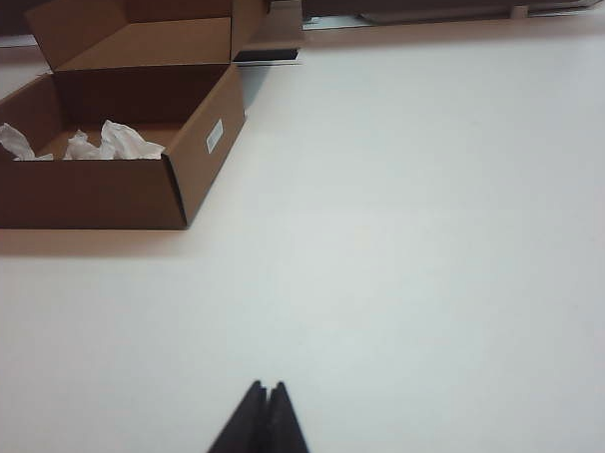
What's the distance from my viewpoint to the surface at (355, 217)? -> I'd say 33.3 cm.
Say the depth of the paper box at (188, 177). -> Its depth is about 33.5 cm.
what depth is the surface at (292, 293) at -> I'd say 27.9 cm.
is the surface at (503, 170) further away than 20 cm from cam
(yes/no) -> yes
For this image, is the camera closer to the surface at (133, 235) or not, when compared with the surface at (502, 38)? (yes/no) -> yes
